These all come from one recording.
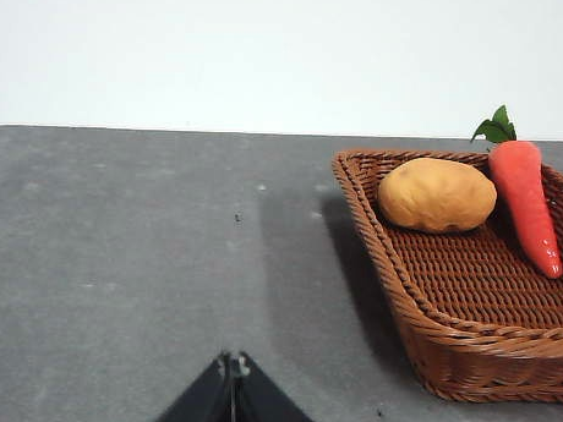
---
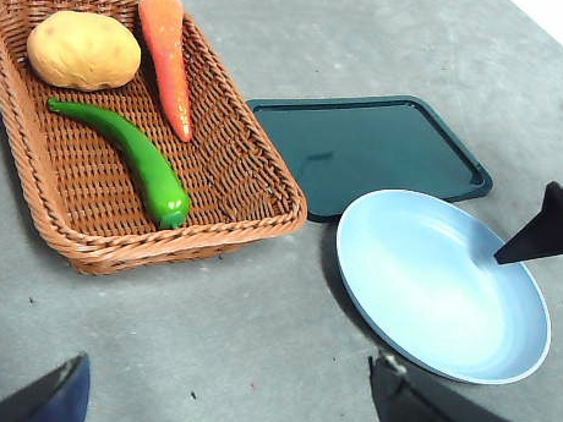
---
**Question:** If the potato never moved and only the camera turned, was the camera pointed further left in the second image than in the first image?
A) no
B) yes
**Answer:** A

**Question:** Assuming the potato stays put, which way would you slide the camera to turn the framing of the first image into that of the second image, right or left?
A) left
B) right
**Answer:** B

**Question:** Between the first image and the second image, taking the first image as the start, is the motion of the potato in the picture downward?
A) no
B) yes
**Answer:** A

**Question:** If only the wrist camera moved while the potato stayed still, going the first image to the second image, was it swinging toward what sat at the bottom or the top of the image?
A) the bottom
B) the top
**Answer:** A

